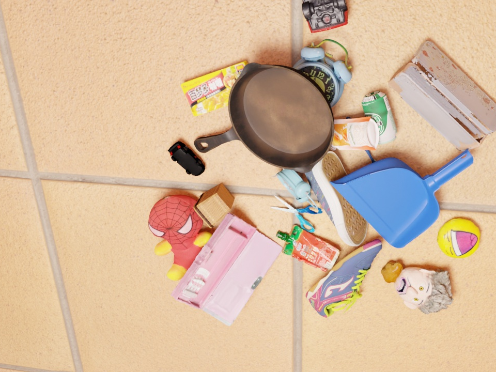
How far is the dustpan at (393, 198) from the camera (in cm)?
98.7
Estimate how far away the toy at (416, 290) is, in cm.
109.6
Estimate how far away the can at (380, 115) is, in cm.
96.5
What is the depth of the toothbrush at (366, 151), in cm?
101.2
